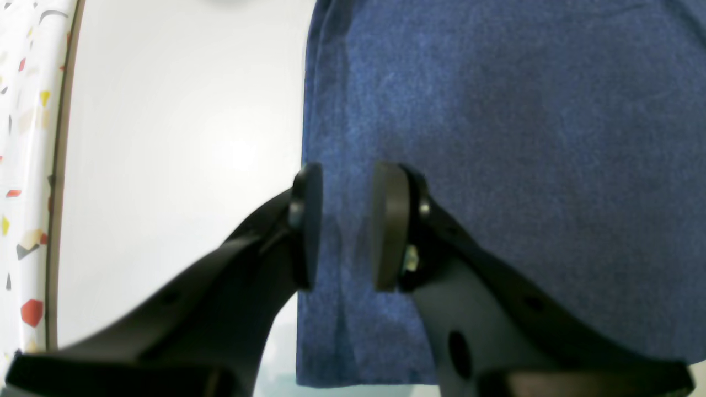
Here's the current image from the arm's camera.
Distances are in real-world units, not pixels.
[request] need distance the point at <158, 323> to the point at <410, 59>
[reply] 172 mm
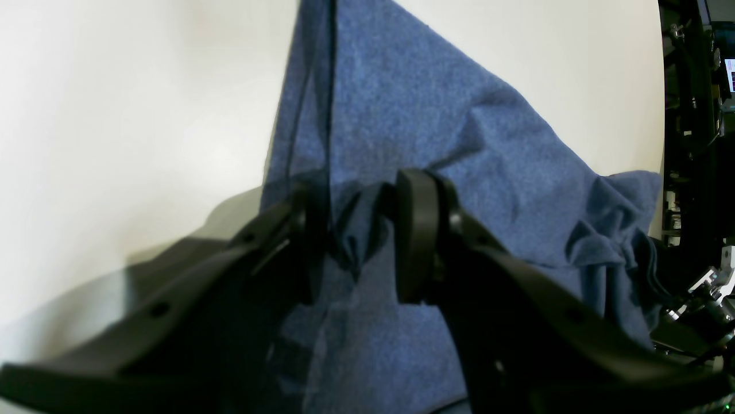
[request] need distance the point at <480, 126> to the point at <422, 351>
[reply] 108 mm
